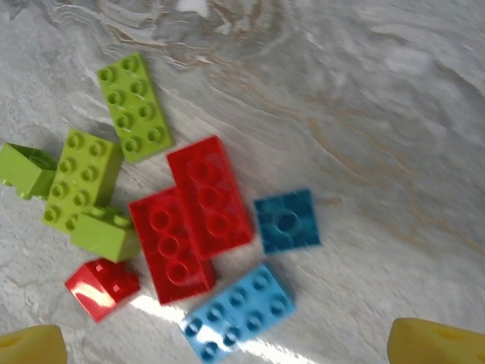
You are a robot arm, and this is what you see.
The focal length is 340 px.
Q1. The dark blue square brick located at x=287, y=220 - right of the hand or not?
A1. Yes.

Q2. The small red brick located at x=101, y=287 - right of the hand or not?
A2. No.

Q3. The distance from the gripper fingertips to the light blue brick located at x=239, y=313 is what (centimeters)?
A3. The fingertips are 10.2 centimeters from the light blue brick located at x=239, y=313.

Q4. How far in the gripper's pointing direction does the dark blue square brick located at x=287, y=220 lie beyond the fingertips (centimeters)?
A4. The dark blue square brick located at x=287, y=220: 9.5 centimeters.

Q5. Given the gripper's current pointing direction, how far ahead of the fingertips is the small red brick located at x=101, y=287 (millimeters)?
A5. I'd say 88 millimeters.

